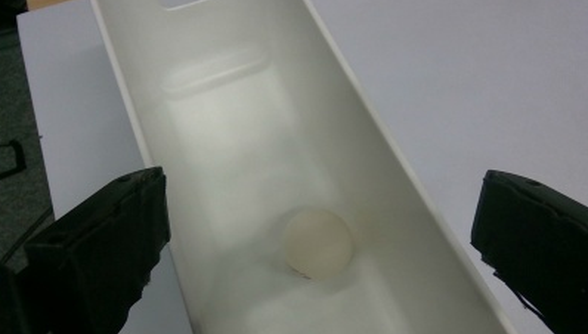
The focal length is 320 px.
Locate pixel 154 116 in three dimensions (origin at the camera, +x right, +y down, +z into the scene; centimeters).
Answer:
(-9.7, -3.5, 22.2)

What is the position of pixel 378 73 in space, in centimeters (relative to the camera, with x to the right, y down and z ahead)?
(6.8, -7.5, 25.8)

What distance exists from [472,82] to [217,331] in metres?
0.260

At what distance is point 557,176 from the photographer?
230 millimetres

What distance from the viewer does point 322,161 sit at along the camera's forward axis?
22.3cm

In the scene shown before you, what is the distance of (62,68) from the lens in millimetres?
255

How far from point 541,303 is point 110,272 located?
93 millimetres

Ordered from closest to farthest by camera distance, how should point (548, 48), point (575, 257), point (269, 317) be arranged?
point (575, 257) → point (269, 317) → point (548, 48)

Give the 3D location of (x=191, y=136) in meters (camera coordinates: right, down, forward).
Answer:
(-0.074, -0.022, 0.232)

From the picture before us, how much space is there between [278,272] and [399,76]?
177mm

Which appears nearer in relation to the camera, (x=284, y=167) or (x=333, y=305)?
(x=333, y=305)

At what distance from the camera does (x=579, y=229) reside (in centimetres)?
6.0

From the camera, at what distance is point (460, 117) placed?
0.804 ft

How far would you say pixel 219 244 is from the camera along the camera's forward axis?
8.08 inches

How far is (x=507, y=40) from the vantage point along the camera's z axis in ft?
0.898

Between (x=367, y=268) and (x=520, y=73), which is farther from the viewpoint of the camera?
(x=520, y=73)

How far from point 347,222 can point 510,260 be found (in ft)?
0.442

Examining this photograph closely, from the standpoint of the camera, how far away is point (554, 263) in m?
0.067

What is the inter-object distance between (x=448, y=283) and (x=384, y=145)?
0.061 meters

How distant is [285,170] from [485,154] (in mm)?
146

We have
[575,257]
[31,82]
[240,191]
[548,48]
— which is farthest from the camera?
[548,48]

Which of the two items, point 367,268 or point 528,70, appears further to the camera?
point 528,70

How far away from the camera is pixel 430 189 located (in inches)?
8.77
